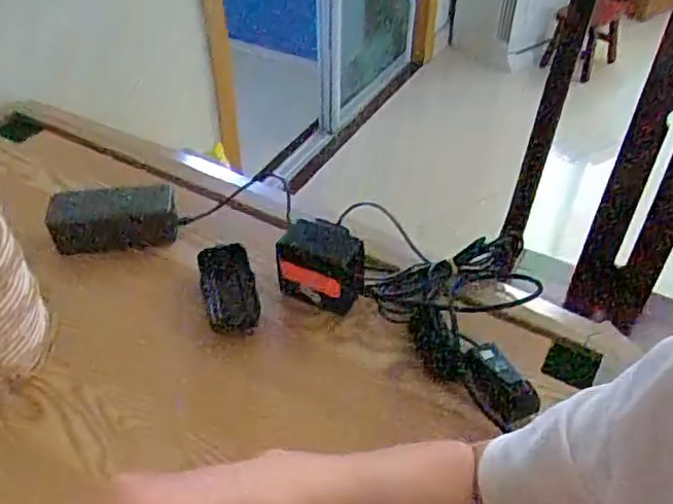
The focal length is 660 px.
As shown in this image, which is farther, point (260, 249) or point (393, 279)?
point (260, 249)

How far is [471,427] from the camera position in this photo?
58.9 cm

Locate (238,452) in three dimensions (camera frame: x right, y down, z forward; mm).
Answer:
(-88, 179, 587)

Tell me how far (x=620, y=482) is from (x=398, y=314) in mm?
324

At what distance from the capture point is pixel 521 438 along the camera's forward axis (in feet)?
1.36

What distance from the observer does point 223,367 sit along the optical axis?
0.63 meters

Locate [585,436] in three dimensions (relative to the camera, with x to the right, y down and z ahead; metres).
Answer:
(0.140, 0.104, 0.369)

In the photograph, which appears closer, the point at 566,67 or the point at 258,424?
the point at 258,424

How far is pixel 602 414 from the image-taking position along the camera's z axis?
361 millimetres

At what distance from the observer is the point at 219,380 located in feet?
2.03

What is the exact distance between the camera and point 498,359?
1.989 feet

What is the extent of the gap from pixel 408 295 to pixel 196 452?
25.5 centimetres

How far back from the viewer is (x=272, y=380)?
621 millimetres

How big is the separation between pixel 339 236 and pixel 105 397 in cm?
26.6

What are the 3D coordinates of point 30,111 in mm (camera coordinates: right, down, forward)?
(-430, -197, 922)

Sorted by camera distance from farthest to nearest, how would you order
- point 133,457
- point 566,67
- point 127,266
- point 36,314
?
point 566,67, point 127,266, point 36,314, point 133,457

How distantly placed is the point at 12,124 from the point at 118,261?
0.32 meters

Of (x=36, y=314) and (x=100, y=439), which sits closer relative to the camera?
(x=100, y=439)

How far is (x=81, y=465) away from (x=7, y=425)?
0.08 m

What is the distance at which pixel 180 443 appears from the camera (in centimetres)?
58.3

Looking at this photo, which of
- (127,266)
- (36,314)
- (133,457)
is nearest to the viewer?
(133,457)

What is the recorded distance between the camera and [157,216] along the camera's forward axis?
0.75 metres

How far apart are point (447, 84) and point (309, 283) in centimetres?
33.6
